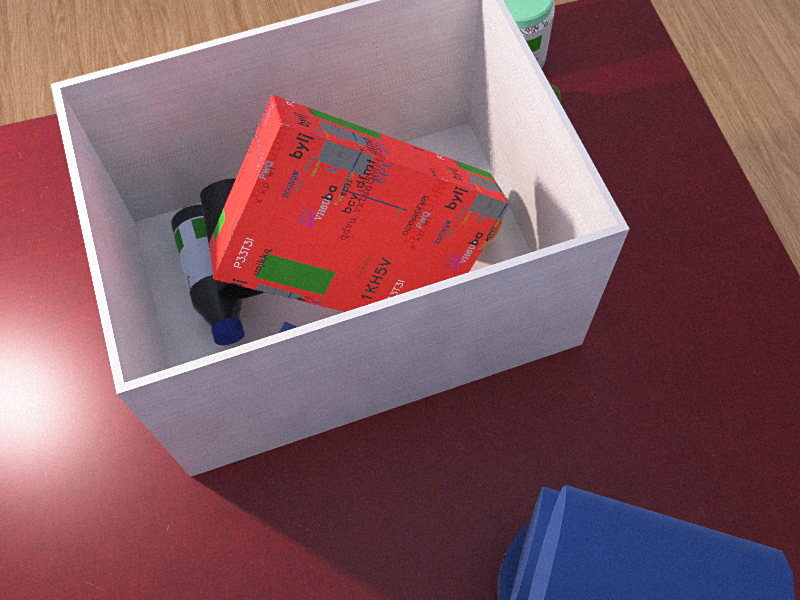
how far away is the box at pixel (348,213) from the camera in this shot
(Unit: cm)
73.5
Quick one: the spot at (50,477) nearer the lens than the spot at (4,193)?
Yes.
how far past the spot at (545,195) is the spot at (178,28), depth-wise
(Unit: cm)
106.8
